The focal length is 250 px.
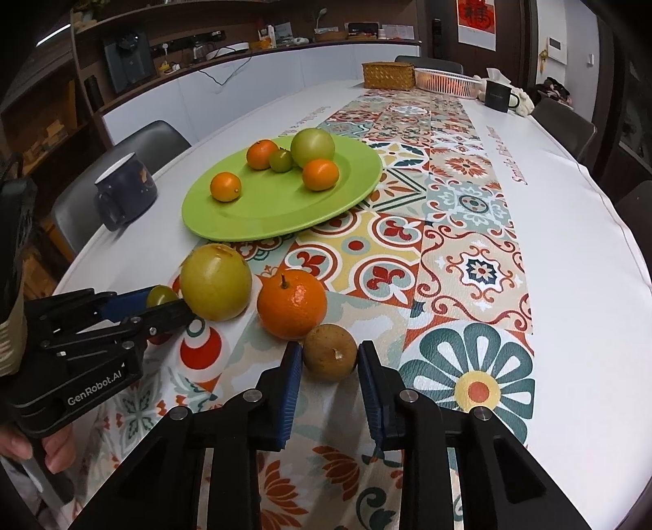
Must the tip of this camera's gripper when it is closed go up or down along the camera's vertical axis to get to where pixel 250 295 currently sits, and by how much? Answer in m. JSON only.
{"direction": "up", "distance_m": 0.026}

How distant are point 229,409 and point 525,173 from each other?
418mm

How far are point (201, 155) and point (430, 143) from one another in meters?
0.41

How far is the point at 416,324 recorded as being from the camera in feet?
0.48

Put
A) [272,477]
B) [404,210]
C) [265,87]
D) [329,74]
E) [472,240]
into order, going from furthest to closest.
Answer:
[329,74] → [265,87] → [404,210] → [472,240] → [272,477]

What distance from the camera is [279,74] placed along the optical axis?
1233 mm

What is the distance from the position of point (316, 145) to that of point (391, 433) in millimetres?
255

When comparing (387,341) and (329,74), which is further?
(329,74)

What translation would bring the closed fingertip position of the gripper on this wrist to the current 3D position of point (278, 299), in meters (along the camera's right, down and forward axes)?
(-0.028, -0.026, 0.000)

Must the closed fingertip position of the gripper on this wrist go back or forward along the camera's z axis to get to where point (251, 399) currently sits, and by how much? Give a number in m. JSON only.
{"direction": "back", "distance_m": 0.056}

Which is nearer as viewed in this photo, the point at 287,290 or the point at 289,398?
the point at 289,398

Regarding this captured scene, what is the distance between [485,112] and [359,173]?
590 mm

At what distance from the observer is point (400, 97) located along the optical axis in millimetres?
546

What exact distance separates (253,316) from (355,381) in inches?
3.13

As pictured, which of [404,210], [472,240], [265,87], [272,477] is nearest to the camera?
[272,477]

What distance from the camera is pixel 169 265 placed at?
20.7cm

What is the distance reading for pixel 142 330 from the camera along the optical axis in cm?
11.1

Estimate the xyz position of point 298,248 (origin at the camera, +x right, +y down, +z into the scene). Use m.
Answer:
(-0.025, -0.026, 0.198)

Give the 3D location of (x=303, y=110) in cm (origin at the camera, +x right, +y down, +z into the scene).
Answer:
(-6.2, -40.3, 49.6)

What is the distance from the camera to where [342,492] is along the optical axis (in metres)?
0.09

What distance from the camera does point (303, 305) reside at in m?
0.13

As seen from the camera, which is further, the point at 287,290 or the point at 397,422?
the point at 287,290

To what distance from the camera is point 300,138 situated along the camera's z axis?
9.30 inches

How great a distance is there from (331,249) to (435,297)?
0.09 metres

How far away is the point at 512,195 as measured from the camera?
0.22 metres

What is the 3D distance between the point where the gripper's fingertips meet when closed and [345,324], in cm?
2.7

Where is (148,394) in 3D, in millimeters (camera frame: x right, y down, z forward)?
(-129, 80, 130)
